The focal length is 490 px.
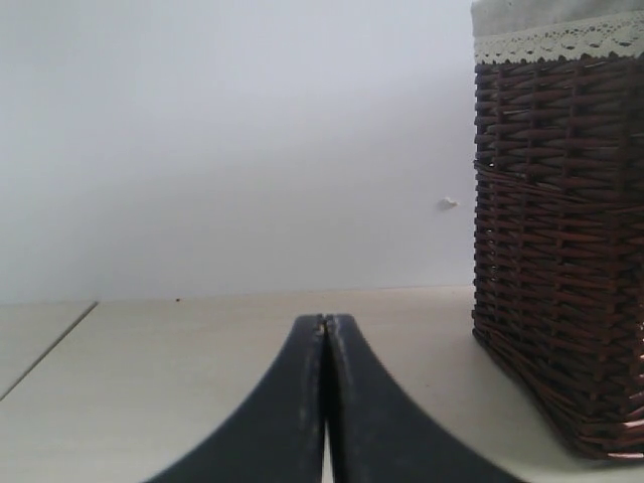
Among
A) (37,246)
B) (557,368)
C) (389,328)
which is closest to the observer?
(557,368)

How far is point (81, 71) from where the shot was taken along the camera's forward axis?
63.2cm

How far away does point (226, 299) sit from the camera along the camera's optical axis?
707 mm

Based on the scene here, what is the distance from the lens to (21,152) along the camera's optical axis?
26.18 inches

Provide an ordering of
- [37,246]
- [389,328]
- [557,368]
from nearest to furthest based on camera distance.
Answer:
[557,368]
[389,328]
[37,246]

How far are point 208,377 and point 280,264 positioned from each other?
215 mm

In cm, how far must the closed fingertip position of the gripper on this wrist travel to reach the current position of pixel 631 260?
29.0

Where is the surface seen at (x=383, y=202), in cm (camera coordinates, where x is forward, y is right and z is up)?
(67.3, 8.7, 2.2)

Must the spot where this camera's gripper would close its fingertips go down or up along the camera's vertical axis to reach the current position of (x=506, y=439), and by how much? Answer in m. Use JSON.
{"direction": "down", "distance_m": 0.151}

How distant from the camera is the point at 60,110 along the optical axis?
647 mm

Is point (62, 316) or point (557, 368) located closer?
point (557, 368)

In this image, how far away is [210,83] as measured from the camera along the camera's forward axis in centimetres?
63.2

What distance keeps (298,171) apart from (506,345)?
0.33 meters

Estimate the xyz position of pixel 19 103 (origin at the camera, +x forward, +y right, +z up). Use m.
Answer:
(0.645, -0.388, 0.150)

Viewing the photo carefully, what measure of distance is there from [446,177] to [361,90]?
161 mm

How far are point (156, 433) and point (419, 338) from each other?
29.4cm

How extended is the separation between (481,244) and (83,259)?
541mm

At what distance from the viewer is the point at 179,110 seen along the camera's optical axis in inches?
25.32

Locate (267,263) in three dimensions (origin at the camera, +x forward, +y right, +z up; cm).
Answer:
(70.4, -7.5, -6.3)

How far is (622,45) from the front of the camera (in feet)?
0.98

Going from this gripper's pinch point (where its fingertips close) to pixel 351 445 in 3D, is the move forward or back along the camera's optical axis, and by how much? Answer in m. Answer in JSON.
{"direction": "back", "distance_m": 0.053}

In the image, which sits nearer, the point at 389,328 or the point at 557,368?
the point at 557,368

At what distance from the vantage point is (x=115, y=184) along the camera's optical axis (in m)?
0.68

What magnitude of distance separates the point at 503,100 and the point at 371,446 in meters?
0.42

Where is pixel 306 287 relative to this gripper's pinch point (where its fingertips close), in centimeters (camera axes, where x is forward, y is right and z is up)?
(59.3, -2.1, -6.7)

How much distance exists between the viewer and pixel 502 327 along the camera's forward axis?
0.49m

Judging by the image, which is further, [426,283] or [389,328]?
[426,283]
